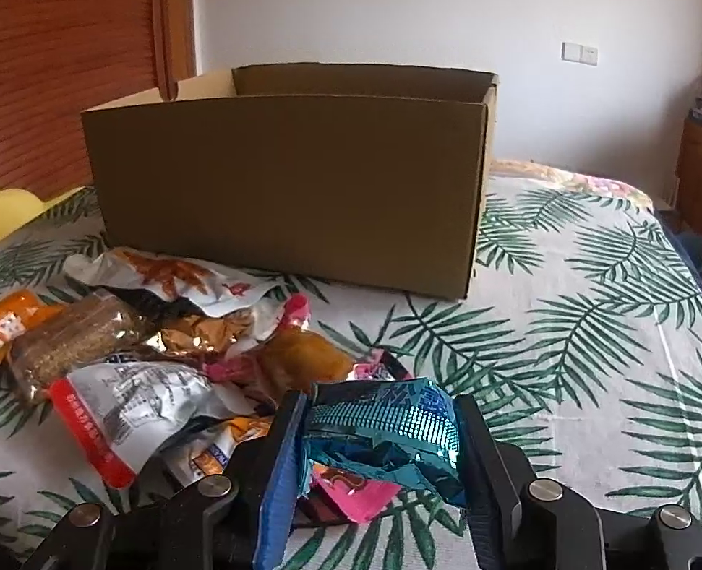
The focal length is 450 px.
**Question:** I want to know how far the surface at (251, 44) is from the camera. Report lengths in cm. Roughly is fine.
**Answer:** Around 201 cm.

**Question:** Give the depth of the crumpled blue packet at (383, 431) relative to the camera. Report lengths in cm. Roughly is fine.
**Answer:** Around 10 cm.

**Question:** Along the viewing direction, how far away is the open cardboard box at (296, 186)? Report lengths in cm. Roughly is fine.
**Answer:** Around 26 cm.

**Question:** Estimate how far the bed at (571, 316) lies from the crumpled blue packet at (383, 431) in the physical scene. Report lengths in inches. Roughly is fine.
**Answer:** Around 8 in.

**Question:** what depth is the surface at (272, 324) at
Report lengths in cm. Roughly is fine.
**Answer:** Around 25 cm.

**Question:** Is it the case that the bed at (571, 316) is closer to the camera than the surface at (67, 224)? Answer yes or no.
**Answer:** Yes.

